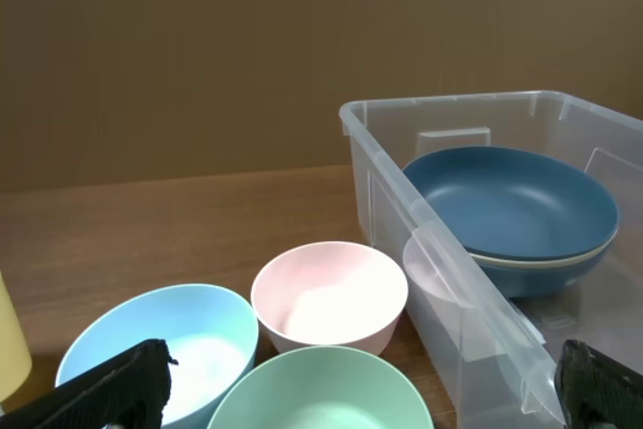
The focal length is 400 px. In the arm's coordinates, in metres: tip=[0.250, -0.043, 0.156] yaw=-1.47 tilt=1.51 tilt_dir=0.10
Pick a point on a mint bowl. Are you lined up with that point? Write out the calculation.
Mint bowl: at (317, 397)
Going straight down, the gripper lands: below the picture
Error right in the picture ≈ -0.030 m
Error up in the picture ≈ 0.103 m
Picture right, in the arm's axes = (cos(yaw), sin(yaw)) = (cos(-1.47), sin(-1.47)) = (0.101, -0.995)
Picture up, in the arm's axes = (-sin(yaw), cos(yaw)) = (0.995, 0.101)
Move = error right × picture right + error up × picture up = -0.030 × (0.101, -0.995) + 0.103 × (0.995, 0.101) = (0.099, 0.040) m
New position = tip + move = (0.250, -0.043) + (0.099, 0.040) = (0.349, -0.003) m
Length of the move = √(0.099² + 0.040²) = 0.107 m
Lined up (within 0.02 m)? 0.107 ≥ 0.02, so no
